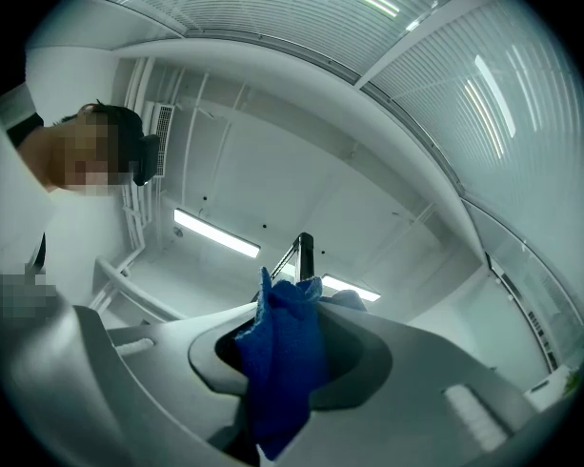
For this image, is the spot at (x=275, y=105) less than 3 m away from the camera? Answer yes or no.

Yes.

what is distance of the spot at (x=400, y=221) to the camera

2.02 m from the camera.

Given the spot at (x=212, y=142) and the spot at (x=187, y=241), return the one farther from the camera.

That would be the spot at (x=187, y=241).

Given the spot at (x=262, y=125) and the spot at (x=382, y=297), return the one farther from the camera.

Looks like the spot at (x=382, y=297).

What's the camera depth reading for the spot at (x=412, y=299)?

Its depth is about 2.28 m.

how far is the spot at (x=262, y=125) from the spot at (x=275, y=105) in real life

About 0.30 m.

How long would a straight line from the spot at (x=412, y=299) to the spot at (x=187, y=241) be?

About 4.79 m apart.

